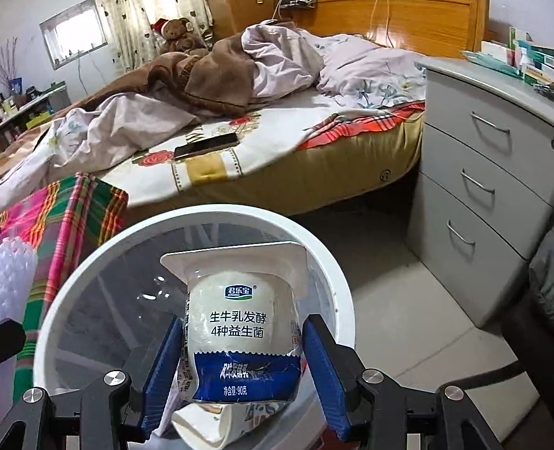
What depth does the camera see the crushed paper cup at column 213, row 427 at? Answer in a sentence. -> The crushed paper cup at column 213, row 427 appears at a camera distance of 15.5 centimetres.
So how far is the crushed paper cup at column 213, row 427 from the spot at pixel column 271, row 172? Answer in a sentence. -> The spot at pixel column 271, row 172 lies at a distance from the crushed paper cup at column 213, row 427 of about 51.0 centimetres.
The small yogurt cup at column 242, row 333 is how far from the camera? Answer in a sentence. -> Measured from the camera, the small yogurt cup at column 242, row 333 is 9.7 centimetres away.
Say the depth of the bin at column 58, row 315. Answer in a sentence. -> Along the camera's viewing axis, the bin at column 58, row 315 is 18.2 centimetres out.
